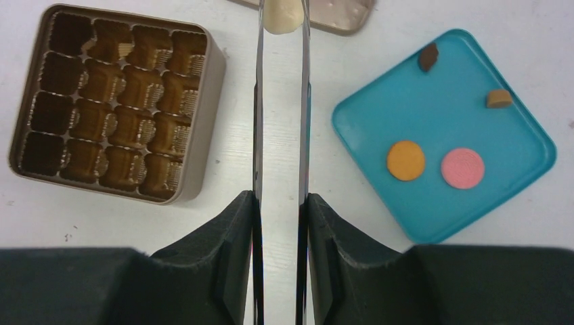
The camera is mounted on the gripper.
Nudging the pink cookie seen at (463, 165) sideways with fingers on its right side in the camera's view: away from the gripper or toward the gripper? Toward the gripper.
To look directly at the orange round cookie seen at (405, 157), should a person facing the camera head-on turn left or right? Left.
